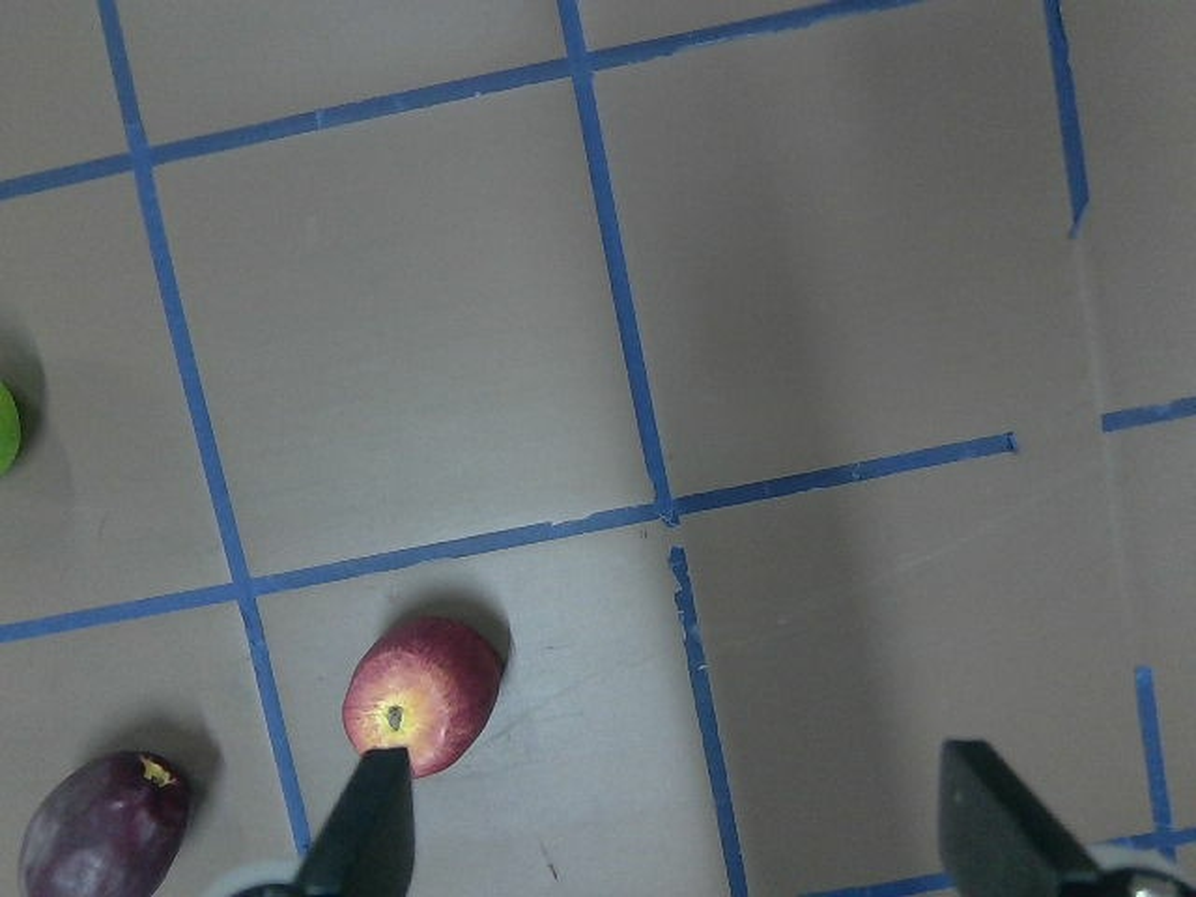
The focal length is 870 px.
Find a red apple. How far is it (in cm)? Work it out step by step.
Position in the image: (421, 696)
Endpoints: (361, 662), (487, 724)
Size in the image = √((487 - 361)² + (724 - 662)²) = 140 px
True size ≈ 7.0 cm
Depth = focal length × true size / size in the image = 870 × 7.0 / 140 = 43.5 cm
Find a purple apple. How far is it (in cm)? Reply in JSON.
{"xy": [105, 823], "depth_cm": 43.7}
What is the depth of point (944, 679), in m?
0.476
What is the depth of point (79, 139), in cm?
45.6
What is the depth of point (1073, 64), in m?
0.440
